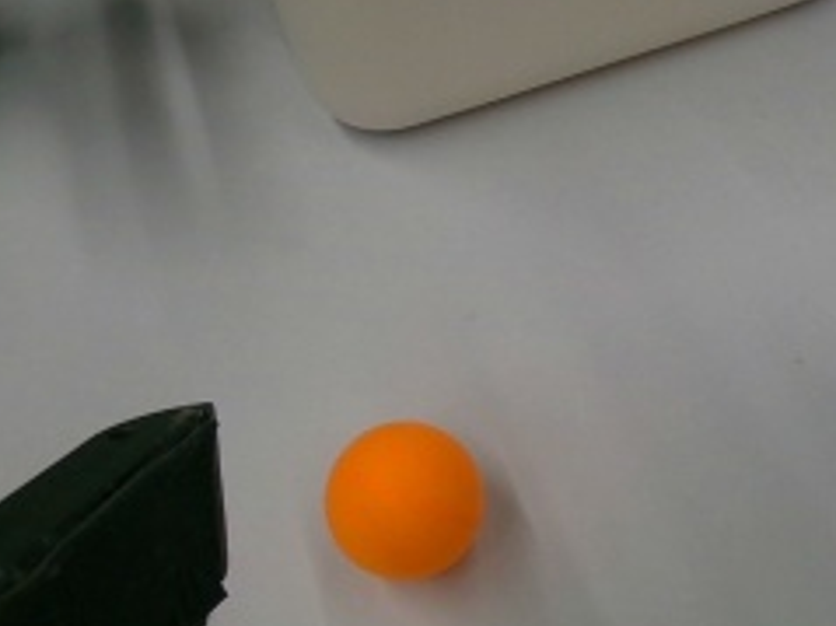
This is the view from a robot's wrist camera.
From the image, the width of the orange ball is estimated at 0.038 meters.
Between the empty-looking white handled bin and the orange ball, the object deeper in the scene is the empty-looking white handled bin.
